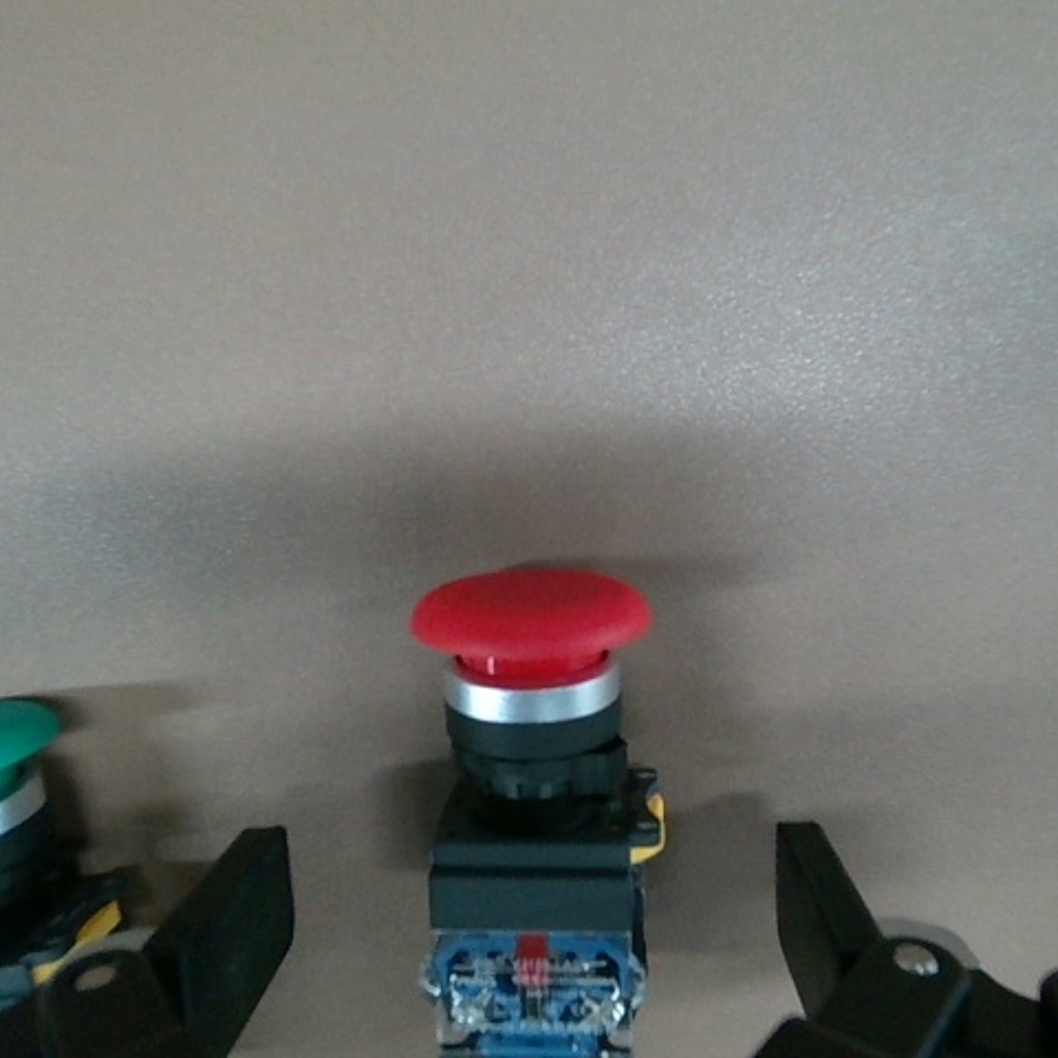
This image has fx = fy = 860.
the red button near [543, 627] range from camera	5.5 inches
